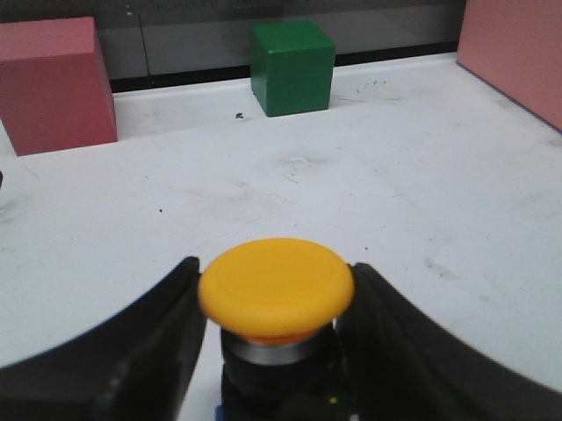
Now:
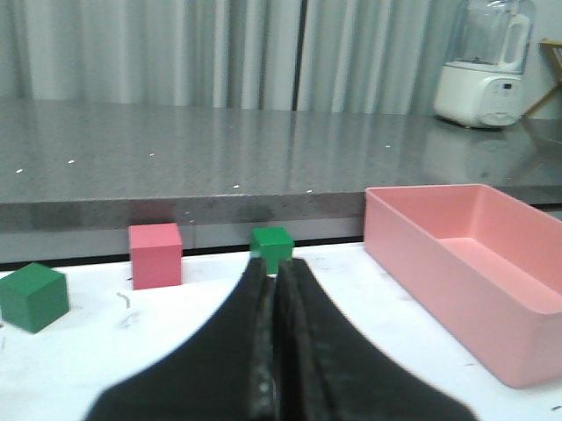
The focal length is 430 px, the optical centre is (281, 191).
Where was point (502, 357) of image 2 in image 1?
out of view
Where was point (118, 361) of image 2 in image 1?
out of view
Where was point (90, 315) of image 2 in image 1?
out of view
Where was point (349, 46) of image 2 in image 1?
out of view
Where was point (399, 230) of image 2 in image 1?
[560, 3]
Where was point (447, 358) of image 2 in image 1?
out of view
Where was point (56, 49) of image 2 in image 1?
out of view
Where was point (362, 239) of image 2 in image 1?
[448, 50]
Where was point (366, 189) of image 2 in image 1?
out of view
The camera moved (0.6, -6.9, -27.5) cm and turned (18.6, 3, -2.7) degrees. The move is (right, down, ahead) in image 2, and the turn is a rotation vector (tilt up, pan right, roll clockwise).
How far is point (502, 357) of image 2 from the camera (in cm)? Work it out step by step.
Match in image 1: out of view, so can't triangulate
Estimated depth ≈ 44.1 cm
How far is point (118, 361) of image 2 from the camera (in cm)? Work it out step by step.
Match in image 1: out of view, so can't triangulate
Estimated depth ≈ 42.7 cm
